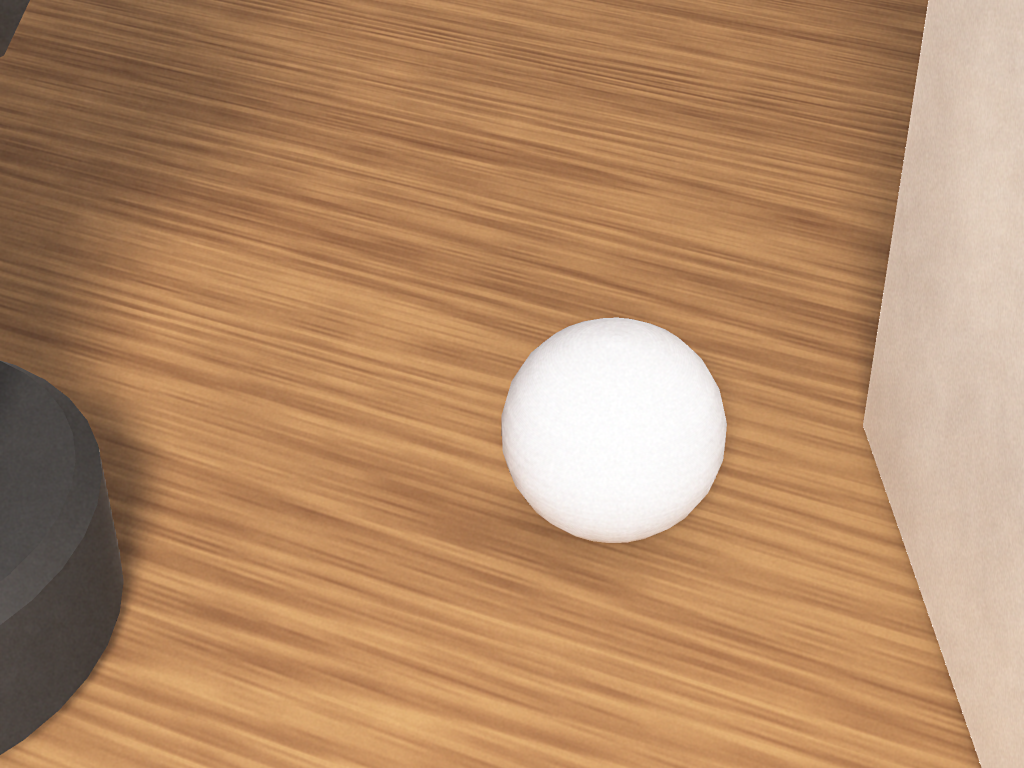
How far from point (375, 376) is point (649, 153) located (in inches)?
4.68

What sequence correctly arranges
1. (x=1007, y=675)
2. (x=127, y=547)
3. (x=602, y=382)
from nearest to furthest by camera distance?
(x=1007, y=675), (x=602, y=382), (x=127, y=547)

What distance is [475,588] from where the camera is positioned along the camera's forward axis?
0.330 m

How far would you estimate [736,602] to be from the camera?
0.326 m

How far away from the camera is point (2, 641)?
282 millimetres

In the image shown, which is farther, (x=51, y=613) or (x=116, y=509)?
(x=116, y=509)

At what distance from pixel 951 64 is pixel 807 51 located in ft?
0.716

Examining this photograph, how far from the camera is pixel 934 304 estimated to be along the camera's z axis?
309 millimetres

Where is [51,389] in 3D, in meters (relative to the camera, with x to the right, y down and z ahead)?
(-0.088, 0.001, 0.326)

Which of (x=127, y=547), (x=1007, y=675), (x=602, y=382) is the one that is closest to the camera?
(x=1007, y=675)

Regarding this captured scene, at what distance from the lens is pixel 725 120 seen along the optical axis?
474mm

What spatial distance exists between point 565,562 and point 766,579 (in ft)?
0.128

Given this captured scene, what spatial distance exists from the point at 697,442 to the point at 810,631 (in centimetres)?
4.2

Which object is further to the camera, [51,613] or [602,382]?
[602,382]

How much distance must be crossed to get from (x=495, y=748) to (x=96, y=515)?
0.081 m

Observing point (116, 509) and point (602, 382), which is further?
point (116, 509)

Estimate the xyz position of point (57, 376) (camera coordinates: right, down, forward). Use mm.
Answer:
(-102, -2, 384)

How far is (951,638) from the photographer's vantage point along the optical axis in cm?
30.7

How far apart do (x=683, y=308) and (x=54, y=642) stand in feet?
0.568

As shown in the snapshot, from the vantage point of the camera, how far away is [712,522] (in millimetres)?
344

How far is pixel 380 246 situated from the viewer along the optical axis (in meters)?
0.425

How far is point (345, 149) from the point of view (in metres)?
0.463

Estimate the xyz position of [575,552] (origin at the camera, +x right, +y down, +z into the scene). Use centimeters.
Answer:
(1.3, 3.3, 33.7)
